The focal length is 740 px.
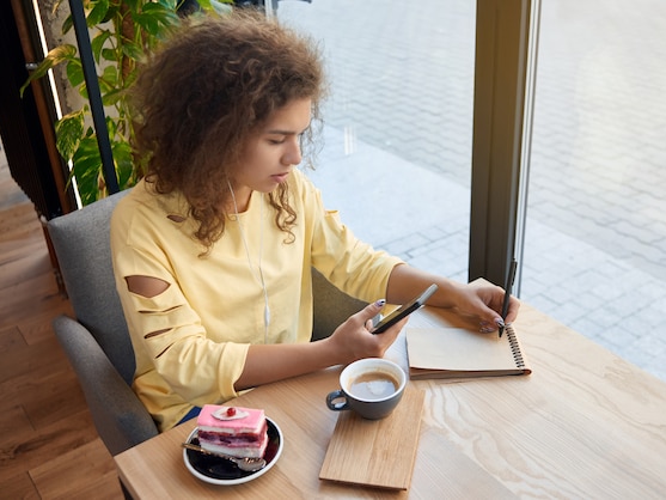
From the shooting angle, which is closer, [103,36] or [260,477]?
[260,477]

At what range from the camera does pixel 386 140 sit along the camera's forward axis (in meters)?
2.55

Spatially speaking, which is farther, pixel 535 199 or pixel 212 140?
pixel 535 199

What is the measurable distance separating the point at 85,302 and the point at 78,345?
12 centimetres

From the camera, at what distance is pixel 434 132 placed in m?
2.21

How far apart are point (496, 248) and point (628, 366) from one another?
0.63 metres

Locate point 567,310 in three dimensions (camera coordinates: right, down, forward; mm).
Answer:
(600, 154, 1881)

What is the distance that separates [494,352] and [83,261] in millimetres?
800

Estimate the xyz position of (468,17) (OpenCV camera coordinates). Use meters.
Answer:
(0.33, -0.56, 1.77)

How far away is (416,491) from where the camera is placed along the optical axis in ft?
3.20

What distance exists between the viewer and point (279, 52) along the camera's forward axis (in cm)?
124

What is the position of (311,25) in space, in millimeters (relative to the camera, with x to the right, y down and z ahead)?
(-77, -806, 2660)

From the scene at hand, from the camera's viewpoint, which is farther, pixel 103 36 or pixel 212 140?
pixel 103 36

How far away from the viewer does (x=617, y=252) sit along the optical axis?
68.5 inches

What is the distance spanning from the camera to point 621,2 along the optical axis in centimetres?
146

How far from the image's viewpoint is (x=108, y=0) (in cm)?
207

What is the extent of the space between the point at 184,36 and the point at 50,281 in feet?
6.90

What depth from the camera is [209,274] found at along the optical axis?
132 cm

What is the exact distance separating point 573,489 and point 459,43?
123 centimetres

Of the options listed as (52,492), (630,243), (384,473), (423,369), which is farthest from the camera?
(52,492)

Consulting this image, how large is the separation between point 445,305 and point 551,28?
2.14 feet

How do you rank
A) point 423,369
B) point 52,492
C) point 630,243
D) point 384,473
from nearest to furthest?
point 384,473, point 423,369, point 630,243, point 52,492

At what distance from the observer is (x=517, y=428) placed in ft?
3.52
